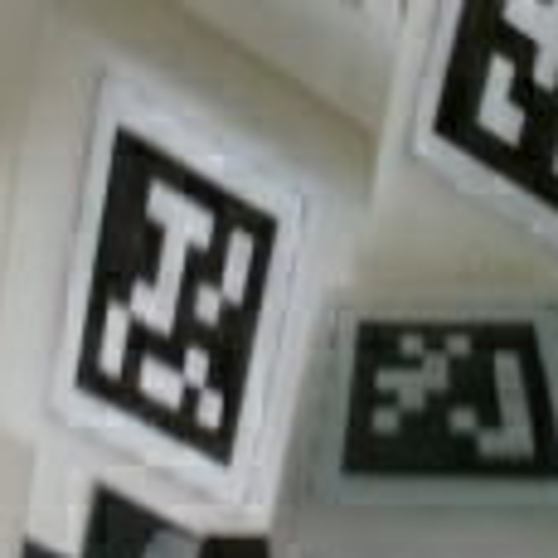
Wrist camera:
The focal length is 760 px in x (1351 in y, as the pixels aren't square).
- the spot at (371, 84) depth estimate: 94 millimeters
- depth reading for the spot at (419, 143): 86 millimeters
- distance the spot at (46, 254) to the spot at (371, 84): 40 millimeters
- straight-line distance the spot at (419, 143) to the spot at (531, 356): 20 millimeters
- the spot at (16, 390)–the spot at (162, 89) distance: 28 millimeters
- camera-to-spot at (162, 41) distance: 91 millimeters
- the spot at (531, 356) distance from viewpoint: 75 millimeters
